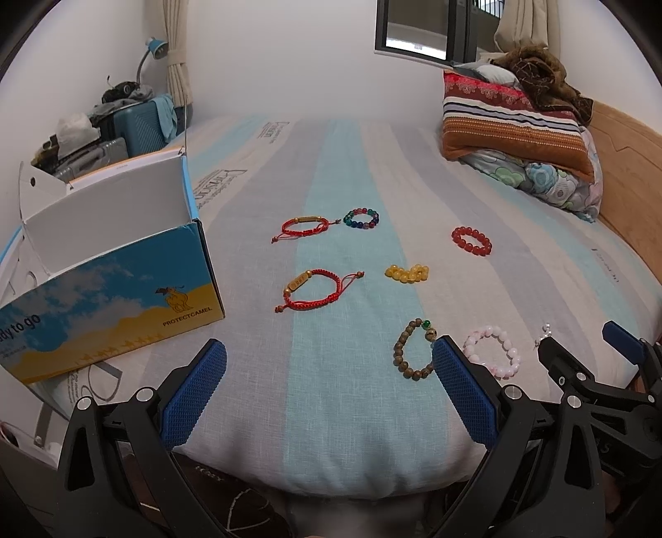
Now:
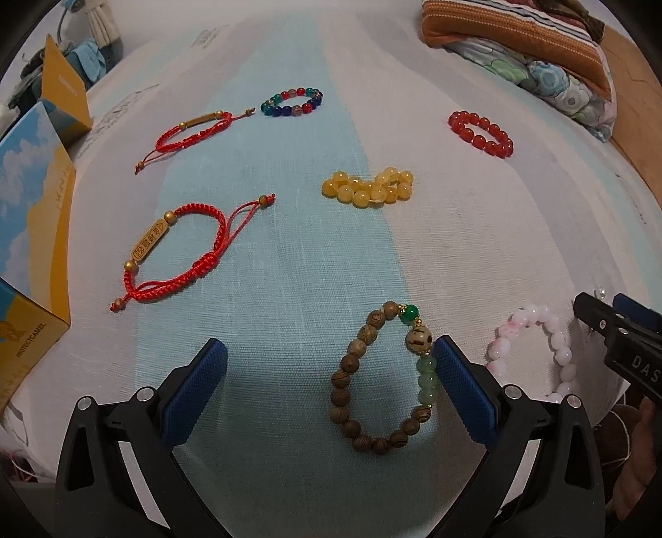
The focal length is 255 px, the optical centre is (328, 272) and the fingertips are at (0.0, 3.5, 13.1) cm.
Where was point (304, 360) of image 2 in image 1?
[382, 339]
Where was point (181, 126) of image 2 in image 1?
[295, 219]
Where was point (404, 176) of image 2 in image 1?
[424, 268]
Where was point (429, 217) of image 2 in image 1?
[436, 288]
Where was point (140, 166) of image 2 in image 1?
[275, 239]
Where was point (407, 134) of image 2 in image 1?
[427, 245]
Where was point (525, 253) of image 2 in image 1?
[488, 305]
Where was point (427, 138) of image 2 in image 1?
[438, 246]
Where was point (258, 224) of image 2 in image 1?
[356, 284]
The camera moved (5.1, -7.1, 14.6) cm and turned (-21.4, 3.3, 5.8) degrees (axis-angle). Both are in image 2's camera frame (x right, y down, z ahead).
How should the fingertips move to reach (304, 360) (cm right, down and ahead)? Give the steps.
In image 1: (382, 339)
Lens distortion: small
Without the rotation = (382, 339) rotated by (21.4, -3.3, -5.8) degrees = (367, 237)
Parallax in y = 237 − 360 = -123 px
Pixels from centre = 237 − 272 = -35 px
Depth = (focal length × move down − pixels from centre × move ahead) / parallax = (255 × (-7.1) − (-35) × 14.6) / (-123) = (-1810.5 − (-511)) / (-123) = -1299.5 / (-123) = 10.6 cm
Right of the camera ≈ -1.1 cm
Down from the camera ≈ 3.9 cm
From the fingertips = (right, down, depth) − fingertips = (-1.1, 3.9, 10.6) − (0.0, 3.5, 13.1) = (-1.1, 0.4, -2.5) cm
Between the fingers? yes
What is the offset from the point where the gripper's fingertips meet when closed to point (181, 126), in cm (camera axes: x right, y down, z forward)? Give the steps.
In image 1: (295, 219)
Lens distortion: too large to triangulate
Estimated depth ≈ 17.9 cm
Right of the camera ≈ -13.7 cm
Down from the camera ≈ -13.6 cm
From the fingertips = (right, down, depth) − fingertips = (-13.7, -13.6, 17.9) − (0.0, 3.5, 13.1) = (-13.7, -17.1, 4.8) cm
Between the fingers? no
